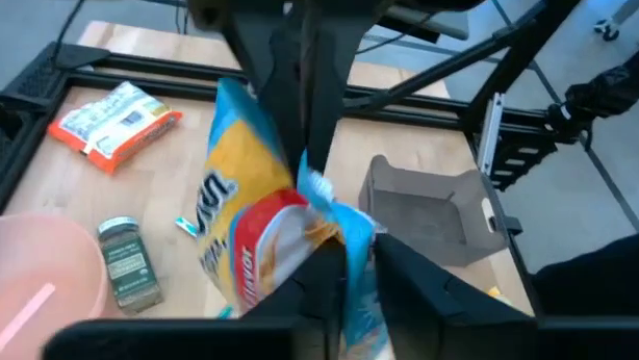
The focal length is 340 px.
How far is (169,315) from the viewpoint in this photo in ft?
1.275

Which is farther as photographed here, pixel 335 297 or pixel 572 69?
pixel 572 69

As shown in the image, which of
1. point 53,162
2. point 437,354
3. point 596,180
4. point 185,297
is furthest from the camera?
point 596,180

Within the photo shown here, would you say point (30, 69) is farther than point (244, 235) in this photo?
Yes

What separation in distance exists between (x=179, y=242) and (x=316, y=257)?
40.5cm

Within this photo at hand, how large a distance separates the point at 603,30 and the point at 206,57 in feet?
13.411

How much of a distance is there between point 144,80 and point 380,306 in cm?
59.9

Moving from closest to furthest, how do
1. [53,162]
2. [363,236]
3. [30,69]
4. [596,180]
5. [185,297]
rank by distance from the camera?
[363,236]
[185,297]
[53,162]
[30,69]
[596,180]

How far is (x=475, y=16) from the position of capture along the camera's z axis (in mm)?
2887

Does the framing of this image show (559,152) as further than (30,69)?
Yes

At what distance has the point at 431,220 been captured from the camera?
0.550 m

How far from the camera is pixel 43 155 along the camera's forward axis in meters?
0.473

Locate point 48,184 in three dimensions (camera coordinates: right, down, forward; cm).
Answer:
(-36.2, 0.6, 45.0)

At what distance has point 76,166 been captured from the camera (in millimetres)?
473

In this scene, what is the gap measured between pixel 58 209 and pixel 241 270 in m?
0.436

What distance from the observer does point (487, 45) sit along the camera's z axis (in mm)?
543

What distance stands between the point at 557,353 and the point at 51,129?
617 millimetres

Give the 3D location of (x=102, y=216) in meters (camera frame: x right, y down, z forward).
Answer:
(-0.284, 0.048, 0.440)

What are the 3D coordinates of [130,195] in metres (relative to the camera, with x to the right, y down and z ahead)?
(-0.261, 0.021, 0.466)

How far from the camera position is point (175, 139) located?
533 mm

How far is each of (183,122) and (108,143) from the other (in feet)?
0.390

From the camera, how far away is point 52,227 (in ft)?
1.197

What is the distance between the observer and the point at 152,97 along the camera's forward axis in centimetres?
57.4
